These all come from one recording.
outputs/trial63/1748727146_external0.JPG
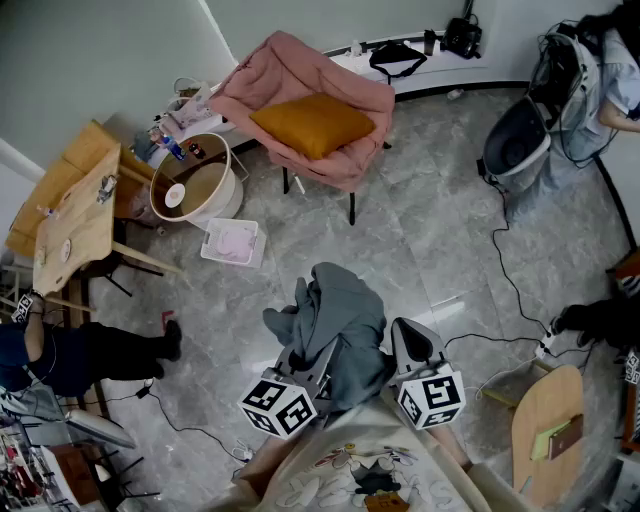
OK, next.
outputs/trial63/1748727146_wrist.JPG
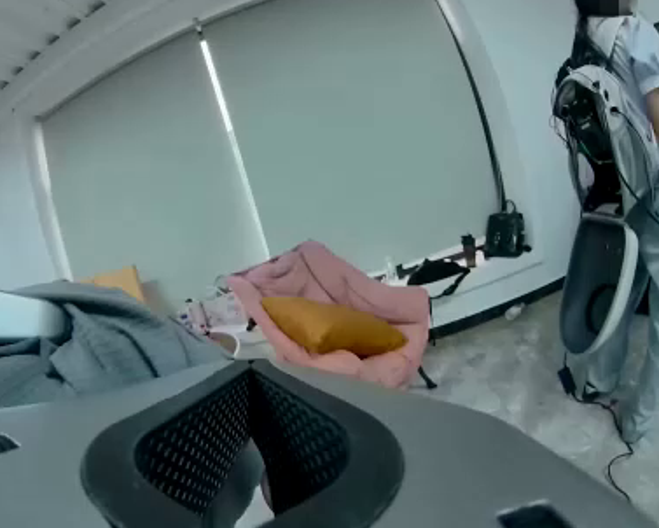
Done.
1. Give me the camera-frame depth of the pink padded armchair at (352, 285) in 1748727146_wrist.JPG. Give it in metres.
1.40 meters
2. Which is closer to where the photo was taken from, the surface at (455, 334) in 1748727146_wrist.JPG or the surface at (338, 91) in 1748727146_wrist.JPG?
The surface at (338, 91) in 1748727146_wrist.JPG
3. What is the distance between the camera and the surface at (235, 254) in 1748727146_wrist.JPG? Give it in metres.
1.75 meters
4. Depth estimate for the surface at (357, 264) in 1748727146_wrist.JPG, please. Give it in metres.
1.84 meters
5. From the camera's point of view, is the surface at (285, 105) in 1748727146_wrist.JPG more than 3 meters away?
No
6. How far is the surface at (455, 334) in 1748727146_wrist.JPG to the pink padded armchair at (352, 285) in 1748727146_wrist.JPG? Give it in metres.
0.89 meters
